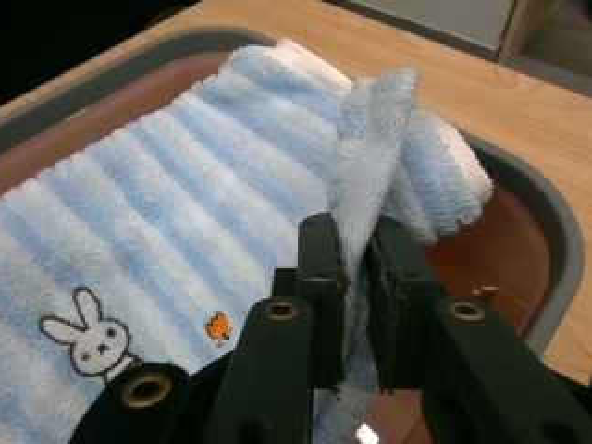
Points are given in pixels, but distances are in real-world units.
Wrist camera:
Query: how far apart the spot at pixel (x=489, y=121) and the spot at pixel (x=520, y=160)
Result: 16.1 cm
Query: Locate a small printed rabbit and estimate the distance from the camera (cm).
Result: (x=97, y=339), 12.0 cm
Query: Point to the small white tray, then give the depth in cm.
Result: No small white tray in view
